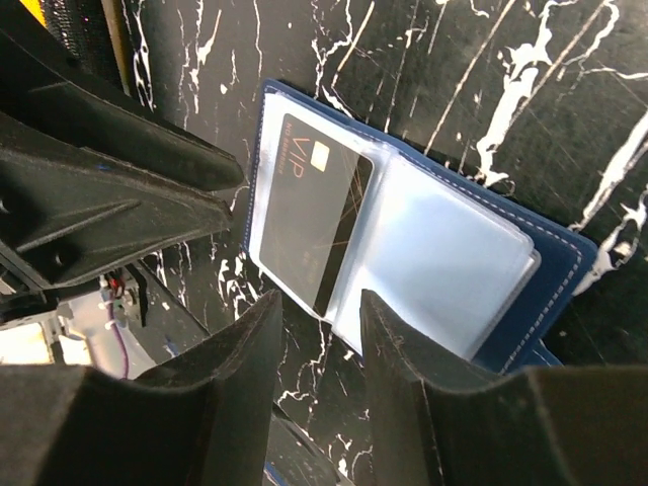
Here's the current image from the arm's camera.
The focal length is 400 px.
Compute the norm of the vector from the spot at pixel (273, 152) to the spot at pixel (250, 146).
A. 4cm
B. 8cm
A. 4cm
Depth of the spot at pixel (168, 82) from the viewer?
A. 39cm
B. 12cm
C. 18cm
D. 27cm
D. 27cm
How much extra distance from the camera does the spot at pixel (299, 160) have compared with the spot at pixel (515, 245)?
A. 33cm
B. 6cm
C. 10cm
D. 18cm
B. 6cm
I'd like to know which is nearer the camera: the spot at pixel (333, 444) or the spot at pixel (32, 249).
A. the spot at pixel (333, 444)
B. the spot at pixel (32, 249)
B. the spot at pixel (32, 249)
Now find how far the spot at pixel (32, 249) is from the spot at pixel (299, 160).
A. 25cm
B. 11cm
B. 11cm
